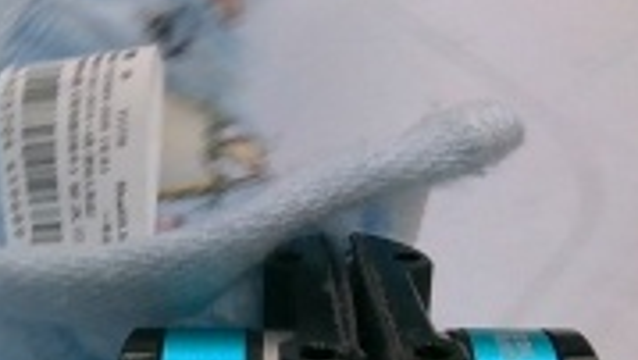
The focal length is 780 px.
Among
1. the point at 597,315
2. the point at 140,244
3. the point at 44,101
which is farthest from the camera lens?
the point at 597,315

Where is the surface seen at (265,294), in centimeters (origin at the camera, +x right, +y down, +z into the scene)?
(-0.7, 1.6, 10.4)

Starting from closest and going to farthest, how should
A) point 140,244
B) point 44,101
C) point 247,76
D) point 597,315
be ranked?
point 140,244, point 44,101, point 597,315, point 247,76

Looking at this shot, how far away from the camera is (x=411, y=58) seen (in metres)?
0.194

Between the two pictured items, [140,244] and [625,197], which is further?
[625,197]

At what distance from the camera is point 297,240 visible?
107mm

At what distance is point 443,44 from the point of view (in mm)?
198

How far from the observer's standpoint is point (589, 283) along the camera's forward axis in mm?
156

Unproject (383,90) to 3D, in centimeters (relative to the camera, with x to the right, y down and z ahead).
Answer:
(1.5, -2.0, 18.5)

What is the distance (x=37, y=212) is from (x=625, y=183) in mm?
124

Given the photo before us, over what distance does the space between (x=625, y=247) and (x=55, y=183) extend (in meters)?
0.114

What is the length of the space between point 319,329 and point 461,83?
0.116 m

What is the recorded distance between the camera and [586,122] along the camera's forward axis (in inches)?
7.30

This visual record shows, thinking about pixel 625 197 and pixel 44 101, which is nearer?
pixel 44 101

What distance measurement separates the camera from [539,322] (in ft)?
0.489

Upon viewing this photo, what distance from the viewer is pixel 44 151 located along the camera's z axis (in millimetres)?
119

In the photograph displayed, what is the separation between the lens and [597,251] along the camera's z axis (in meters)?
0.162

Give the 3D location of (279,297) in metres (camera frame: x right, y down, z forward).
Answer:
(-0.005, 0.015, 0.097)

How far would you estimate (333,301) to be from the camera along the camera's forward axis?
0.092 meters

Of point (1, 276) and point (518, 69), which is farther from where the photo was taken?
point (518, 69)

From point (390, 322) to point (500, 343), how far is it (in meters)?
0.012

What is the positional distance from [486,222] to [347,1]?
0.241ft
